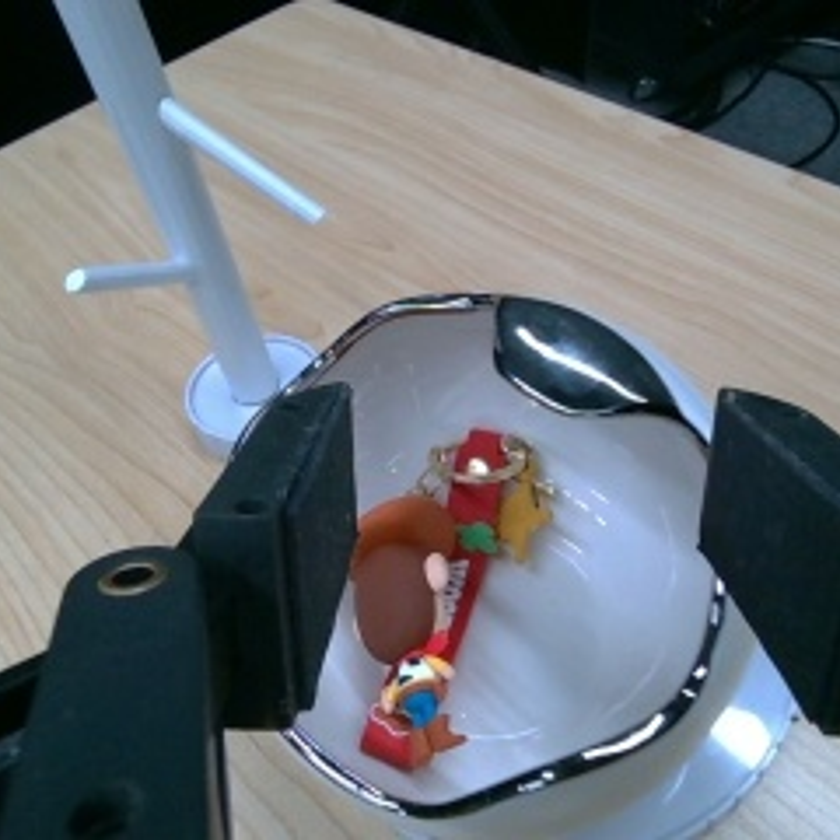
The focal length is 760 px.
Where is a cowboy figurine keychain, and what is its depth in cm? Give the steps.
Location: (428, 540)
Opposite edges: (366, 751), (488, 431)
Apparent size = √((488 - 366)² + (751 - 431)²) = 342 px
True size ≈ 10.3 cm
Distance from the camera = focal length × true size / apparent size = 760 × 10.3 / 342 = 22.9 cm
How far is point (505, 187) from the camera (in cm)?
40.9
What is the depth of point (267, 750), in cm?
23.7
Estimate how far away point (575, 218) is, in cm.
38.7
